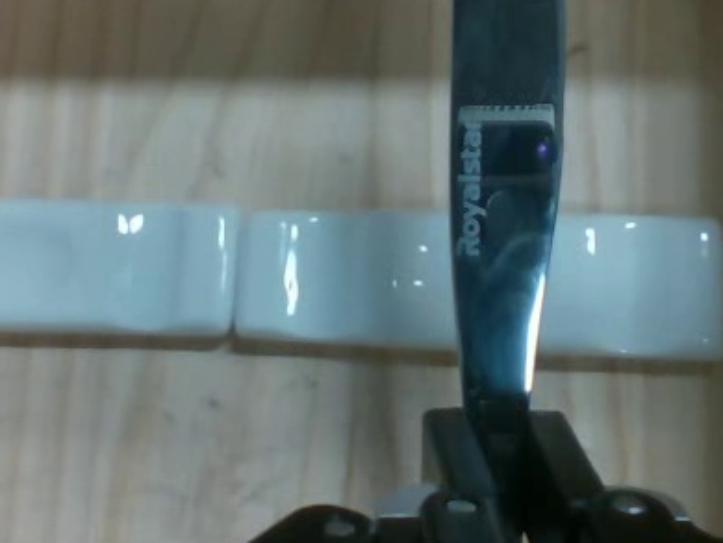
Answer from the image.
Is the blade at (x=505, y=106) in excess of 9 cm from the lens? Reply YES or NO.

YES

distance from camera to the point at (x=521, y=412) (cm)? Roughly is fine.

About 18 cm

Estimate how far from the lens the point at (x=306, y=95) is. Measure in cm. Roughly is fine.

About 29 cm

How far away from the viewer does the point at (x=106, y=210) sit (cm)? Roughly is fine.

About 28 cm

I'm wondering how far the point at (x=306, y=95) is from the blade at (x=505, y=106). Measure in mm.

About 120 mm

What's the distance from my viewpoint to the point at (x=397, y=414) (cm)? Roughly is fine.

About 27 cm

